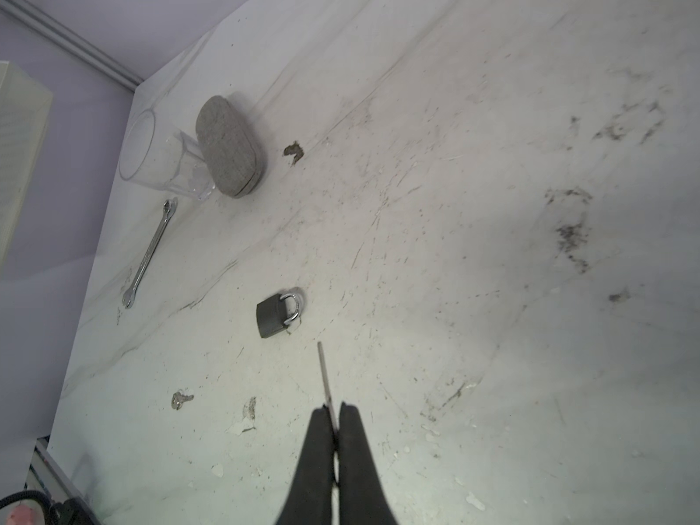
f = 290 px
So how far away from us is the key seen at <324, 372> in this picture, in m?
0.244 metres.
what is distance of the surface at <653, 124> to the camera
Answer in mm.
170 millimetres.
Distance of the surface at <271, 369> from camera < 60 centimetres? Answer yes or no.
Yes.
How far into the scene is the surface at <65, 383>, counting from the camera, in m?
0.517 metres.
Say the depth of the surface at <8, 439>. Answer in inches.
19.8 inches.
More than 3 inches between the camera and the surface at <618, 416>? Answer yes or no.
Yes.
